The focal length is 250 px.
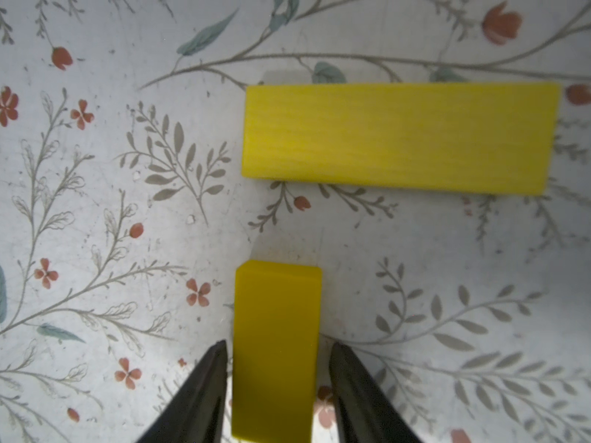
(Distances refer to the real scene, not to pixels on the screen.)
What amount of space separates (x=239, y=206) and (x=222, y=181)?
0.040 ft

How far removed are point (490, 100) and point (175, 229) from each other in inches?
4.60

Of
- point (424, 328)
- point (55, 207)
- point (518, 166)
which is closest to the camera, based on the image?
point (518, 166)

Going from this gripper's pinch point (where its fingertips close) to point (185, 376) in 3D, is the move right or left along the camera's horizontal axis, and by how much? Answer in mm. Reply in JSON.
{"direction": "left", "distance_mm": 46}

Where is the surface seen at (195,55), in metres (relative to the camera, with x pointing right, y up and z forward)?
(-0.041, 0.063, 0.097)

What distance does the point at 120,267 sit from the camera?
11.1cm

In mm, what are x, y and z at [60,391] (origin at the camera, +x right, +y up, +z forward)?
(-121, -82, 123)

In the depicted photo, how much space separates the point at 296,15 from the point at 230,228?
0.260 feet

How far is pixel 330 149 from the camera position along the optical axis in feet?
0.260

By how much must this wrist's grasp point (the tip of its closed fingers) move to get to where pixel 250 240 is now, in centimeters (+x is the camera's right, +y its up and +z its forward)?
(-1.4, 4.2, 0.4)

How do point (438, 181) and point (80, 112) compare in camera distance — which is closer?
point (438, 181)

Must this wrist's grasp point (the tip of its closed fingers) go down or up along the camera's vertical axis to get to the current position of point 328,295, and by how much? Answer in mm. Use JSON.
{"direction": "up", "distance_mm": 23}

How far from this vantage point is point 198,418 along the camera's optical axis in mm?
65

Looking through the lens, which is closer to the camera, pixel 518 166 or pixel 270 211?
pixel 518 166

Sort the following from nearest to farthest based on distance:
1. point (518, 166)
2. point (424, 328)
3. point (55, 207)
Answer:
point (518, 166), point (424, 328), point (55, 207)

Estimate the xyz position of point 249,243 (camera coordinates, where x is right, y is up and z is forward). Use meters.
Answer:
(-0.019, -0.008, 0.100)

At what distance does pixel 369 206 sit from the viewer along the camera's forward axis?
0.092 metres

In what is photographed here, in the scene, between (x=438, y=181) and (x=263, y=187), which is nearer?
(x=438, y=181)

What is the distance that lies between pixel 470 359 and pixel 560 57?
0.095 meters

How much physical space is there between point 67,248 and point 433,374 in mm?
167

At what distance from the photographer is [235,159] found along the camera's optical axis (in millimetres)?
98

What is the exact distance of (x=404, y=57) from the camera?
0.087 m

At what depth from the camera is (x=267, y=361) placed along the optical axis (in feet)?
0.284

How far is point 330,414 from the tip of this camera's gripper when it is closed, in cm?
3.0

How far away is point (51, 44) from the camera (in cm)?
10.7

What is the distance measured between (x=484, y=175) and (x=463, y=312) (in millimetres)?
45

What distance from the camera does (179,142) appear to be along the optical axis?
0.333 ft
